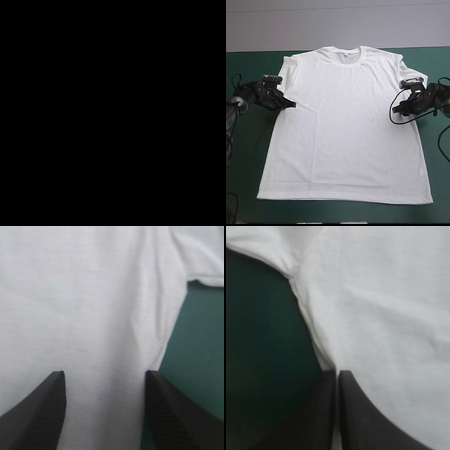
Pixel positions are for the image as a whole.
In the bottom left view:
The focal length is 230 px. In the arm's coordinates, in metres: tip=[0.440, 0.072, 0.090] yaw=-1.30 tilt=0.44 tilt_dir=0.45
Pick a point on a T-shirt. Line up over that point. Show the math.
T-shirt: at (69, 296)
Going straight down, the gripper lands at: (104, 386)
Offset right in the picture: about -0.021 m
Offset up in the picture: about 0.049 m
Picture right, in the arm's axes = (cos(yaw), sin(yaw)) = (cos(-1.30), sin(-1.30)) = (0.267, -0.964)
Picture up, in the arm's axes = (-sin(yaw), cos(yaw)) = (0.964, 0.267)
Move = offset right * picture right + offset up * picture up = -0.021 * (0.267, -0.964) + 0.049 * (0.964, 0.267) = (0.042, 0.033) m
Target = tip + move = (0.440, 0.072) + (0.042, 0.033) = (0.482, 0.105) m
Distance to move = sqrt(0.042^2 + 0.033^2) = 0.053 m
Already lined up (within 0.02 m)? 0.053 >= 0.02, so no
